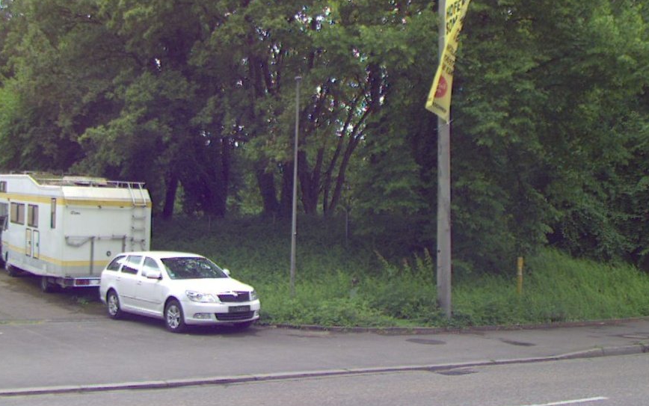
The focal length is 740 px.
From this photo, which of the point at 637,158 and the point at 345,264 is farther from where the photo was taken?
the point at 637,158

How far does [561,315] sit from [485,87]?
5495mm

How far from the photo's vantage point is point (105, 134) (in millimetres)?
18982

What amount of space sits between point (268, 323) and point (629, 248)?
2040 centimetres

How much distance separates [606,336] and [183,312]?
7.71 metres

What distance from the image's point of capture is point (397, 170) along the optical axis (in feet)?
59.4

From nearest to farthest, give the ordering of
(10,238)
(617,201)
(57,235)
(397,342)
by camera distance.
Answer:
(397,342) < (57,235) < (10,238) < (617,201)

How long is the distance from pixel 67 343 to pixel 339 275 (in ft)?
25.8

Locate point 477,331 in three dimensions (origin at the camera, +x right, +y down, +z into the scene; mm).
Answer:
(2862, 2373, 14572)

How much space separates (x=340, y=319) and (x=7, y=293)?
8275 mm

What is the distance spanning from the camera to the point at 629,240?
100ft

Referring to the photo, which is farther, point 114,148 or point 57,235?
point 114,148

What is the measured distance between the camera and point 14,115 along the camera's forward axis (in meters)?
25.5

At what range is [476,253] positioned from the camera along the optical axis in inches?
866

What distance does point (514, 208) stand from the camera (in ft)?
71.3

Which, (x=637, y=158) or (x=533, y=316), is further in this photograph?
(x=637, y=158)

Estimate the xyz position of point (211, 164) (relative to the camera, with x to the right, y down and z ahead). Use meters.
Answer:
(-4.19, -1.36, 26.77)

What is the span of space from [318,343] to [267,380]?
3423mm

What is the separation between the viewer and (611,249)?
82.2 ft

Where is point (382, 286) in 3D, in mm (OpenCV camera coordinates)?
(1222, 1769, 16416)

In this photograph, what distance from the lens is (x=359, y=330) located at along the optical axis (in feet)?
45.6

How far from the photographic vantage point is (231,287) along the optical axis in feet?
44.6

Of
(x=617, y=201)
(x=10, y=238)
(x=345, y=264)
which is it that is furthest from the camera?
(x=617, y=201)
